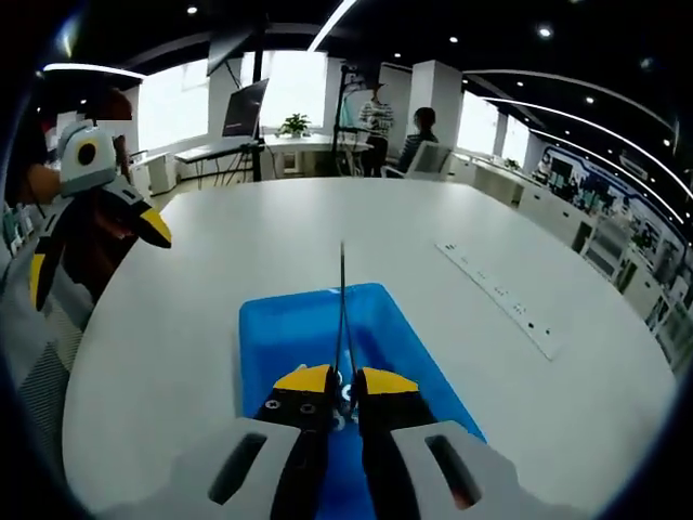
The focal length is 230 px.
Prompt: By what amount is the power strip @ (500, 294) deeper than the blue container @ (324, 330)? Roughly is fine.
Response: 77 mm

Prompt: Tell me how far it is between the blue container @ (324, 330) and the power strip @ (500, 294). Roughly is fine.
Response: 258 mm

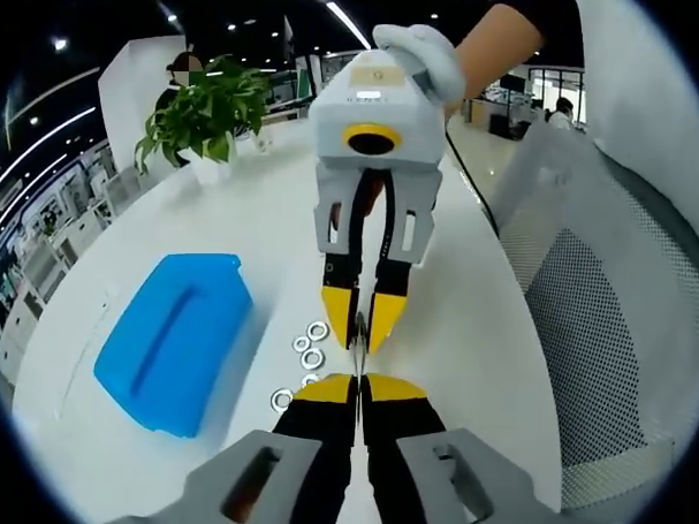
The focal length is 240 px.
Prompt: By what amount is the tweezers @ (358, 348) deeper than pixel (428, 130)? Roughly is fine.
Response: 81 mm

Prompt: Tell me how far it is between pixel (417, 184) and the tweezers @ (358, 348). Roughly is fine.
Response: 128 mm

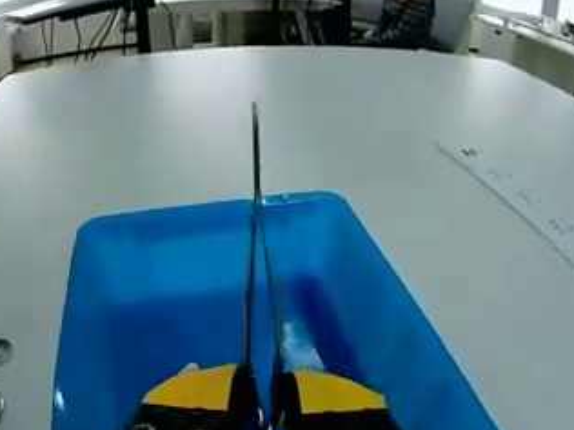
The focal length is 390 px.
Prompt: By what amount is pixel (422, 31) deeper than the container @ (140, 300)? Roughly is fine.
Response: 1586 mm

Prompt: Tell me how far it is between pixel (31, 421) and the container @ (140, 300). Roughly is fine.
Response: 82 mm

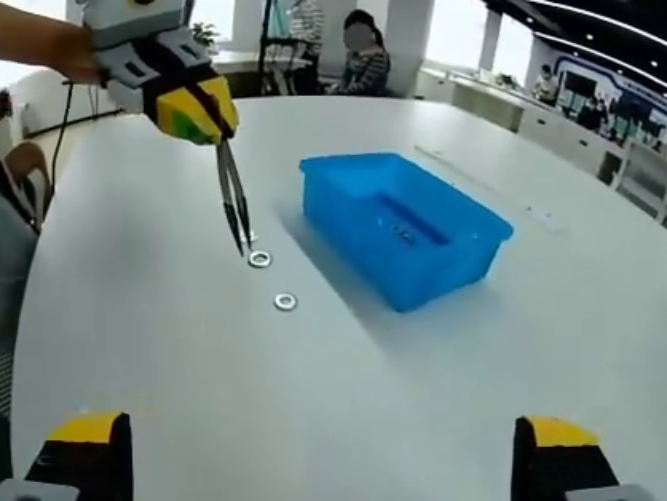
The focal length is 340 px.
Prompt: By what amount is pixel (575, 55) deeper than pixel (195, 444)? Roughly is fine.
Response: 4284 mm

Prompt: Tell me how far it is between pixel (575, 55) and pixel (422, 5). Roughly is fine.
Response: 3582 mm

